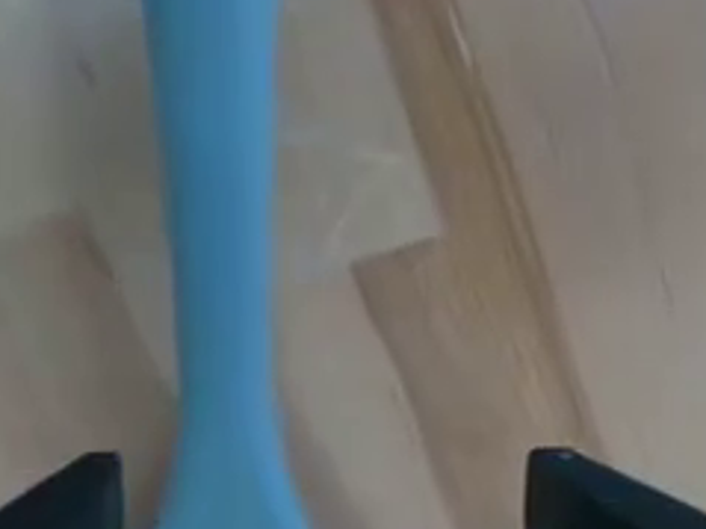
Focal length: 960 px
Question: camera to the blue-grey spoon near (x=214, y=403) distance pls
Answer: The blue-grey spoon near (x=214, y=403) appears at a camera distance of 127 millimetres.

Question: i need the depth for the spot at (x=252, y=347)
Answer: The distance from the camera to the spot at (x=252, y=347) comes out to 126 millimetres.

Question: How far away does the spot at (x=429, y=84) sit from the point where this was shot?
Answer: The spot at (x=429, y=84) lies at roughly 123 millimetres from the camera.

